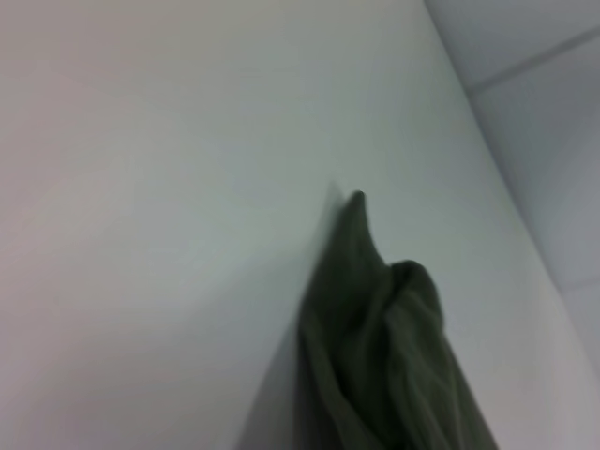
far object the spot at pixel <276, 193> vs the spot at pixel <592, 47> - The spot at pixel <592, 47>
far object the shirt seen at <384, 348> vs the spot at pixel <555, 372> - The spot at pixel <555, 372>
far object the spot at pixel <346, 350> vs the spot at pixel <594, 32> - The spot at pixel <594, 32>
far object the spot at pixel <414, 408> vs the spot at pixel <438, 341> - The spot at pixel <438, 341>
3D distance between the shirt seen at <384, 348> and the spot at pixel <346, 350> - 36 mm
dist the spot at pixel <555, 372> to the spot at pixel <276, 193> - 615 mm
